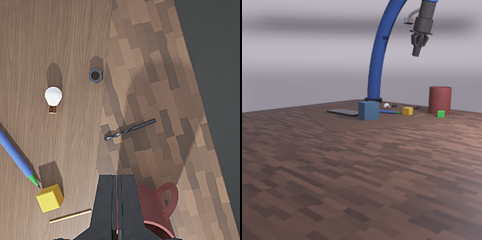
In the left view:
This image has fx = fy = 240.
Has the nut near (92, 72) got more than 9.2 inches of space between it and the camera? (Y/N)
Y
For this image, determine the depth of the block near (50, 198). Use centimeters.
35 centimeters
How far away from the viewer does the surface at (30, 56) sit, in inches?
14 inches
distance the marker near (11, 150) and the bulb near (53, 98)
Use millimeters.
110 millimeters
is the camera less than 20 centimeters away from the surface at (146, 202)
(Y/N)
N
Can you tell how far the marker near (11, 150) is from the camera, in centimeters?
36 centimeters
